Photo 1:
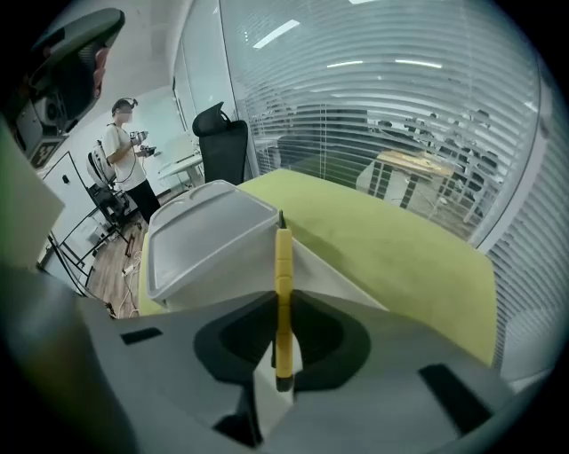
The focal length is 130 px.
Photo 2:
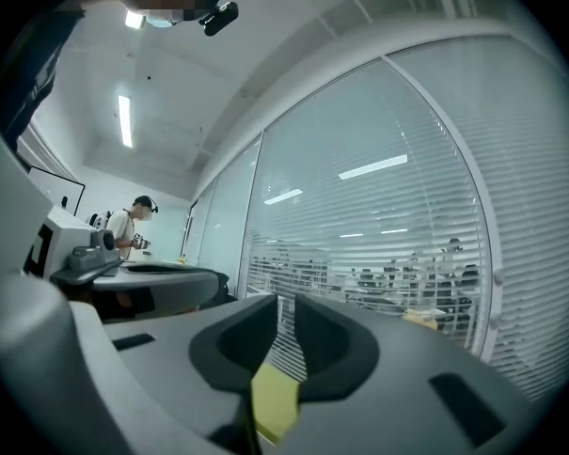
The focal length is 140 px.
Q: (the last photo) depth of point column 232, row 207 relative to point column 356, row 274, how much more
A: Point column 232, row 207 is farther by 74.9 centimeters.
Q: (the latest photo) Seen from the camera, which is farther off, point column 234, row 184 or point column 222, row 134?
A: Point column 222, row 134 is more distant.
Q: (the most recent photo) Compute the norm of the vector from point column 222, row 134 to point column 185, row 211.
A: About 203.6 centimeters apart.
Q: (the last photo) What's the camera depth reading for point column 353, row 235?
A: It's roughly 43.2 centimeters from the lens.
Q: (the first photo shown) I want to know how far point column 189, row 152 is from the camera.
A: It's 110.2 centimeters away.
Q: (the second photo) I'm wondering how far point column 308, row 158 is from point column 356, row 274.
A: I'd say 55.9 centimeters.
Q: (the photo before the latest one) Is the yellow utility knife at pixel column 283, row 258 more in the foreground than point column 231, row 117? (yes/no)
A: yes
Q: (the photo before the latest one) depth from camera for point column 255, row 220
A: Close to 17.5 centimeters.
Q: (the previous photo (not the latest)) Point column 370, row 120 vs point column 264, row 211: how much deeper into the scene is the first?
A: 5.9 centimeters, approximately.
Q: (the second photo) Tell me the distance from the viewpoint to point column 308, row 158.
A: Its depth is about 65.2 centimeters.
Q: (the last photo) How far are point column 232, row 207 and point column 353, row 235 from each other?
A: Just about 99.5 centimeters.
